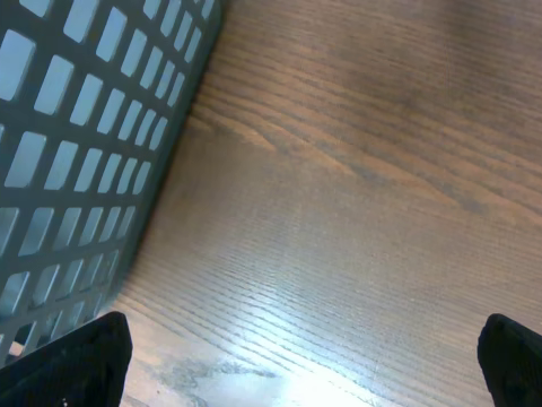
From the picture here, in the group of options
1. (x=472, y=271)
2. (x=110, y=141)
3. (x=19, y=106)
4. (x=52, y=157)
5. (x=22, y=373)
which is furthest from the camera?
(x=472, y=271)

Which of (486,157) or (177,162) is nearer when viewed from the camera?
(486,157)

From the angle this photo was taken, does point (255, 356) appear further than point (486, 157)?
Yes

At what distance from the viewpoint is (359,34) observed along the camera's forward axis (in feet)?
1.030

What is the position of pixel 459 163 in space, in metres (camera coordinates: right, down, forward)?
(0.156, -0.033, 0.291)

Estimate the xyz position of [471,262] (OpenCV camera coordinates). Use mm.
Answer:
(163, 48, 285)

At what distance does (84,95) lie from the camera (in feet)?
0.641

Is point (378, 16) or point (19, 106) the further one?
point (378, 16)

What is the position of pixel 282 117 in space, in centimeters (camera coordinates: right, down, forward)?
(1.1, -7.6, 32.6)

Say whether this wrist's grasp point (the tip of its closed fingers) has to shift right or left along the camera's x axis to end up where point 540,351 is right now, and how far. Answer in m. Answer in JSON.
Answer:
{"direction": "right", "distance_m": 0.047}

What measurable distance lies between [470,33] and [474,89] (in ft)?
0.159

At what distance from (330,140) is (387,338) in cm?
17.4

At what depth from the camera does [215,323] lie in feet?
1.083

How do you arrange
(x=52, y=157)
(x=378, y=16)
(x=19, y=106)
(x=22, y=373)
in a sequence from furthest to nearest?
(x=378, y=16) → (x=52, y=157) → (x=19, y=106) → (x=22, y=373)

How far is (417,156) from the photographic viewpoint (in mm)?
298

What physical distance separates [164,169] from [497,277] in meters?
0.294

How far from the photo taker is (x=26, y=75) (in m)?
0.160

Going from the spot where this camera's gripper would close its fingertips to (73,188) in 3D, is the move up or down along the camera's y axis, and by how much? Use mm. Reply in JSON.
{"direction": "up", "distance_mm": 43}

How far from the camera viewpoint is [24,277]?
21.1 cm

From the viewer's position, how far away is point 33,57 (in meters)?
0.159

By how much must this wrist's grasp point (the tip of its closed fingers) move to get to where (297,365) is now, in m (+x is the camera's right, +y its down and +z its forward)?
(0.016, 0.105, 0.217)

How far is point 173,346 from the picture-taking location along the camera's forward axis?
33.7 centimetres

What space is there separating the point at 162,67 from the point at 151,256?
0.170m

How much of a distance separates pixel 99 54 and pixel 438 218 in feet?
0.859

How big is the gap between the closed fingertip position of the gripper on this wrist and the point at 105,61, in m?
0.178

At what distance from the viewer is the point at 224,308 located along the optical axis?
0.329 metres

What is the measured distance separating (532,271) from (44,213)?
34.0 cm
